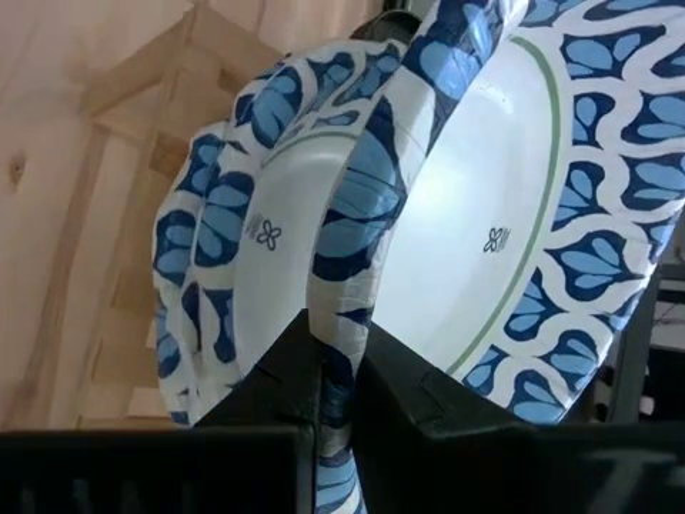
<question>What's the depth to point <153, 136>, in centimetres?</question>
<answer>Looks like 17.2 centimetres.</answer>
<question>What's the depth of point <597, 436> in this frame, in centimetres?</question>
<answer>I'd say 3.8 centimetres.</answer>
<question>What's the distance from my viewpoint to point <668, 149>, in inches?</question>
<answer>It's 6.9 inches away.</answer>
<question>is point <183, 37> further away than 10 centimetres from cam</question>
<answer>yep</answer>
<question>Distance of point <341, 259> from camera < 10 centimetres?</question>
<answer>yep</answer>
